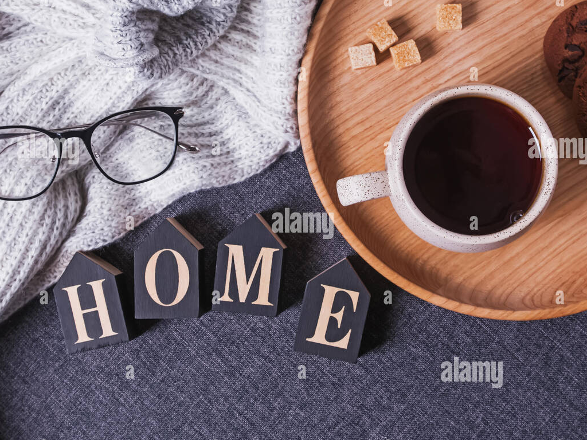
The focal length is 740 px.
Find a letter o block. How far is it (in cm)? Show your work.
Position in the image: (168, 274)
Opposite edges: (164, 318), (173, 218)
Size in the image = √((173 − 164)² + (318 − 218)²) = 100 px
True size ≈ 6.6 cm
Depth = focal length × true size / size in the image = 740 × 6.6 / 100 = 48.8 cm
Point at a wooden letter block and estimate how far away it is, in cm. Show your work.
Position in the image: (249, 269)
Opposite edges: (242, 313), (258, 214)
Size in the image = √((258 − 242)² + (313 − 214)²) = 100 px
True size ≈ 6.5 cm
Depth = focal length × true size / size in the image = 740 × 6.5 / 100 = 48.1 cm
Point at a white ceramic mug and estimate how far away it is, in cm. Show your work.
Position in the image: (407, 205)
Opposite edges: (339, 201), (555, 150)
Size in the image = √((555 − 339)² + (201 − 150)²) = 222 px
True size ≈ 11.4 cm
Depth = focal length × true size / size in the image = 740 × 11.4 / 222 = 38.0 cm
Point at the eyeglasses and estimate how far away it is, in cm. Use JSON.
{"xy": [46, 151], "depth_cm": 48.5}
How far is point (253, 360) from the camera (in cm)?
50.9
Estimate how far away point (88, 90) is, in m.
0.485
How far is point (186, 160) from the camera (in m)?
0.497
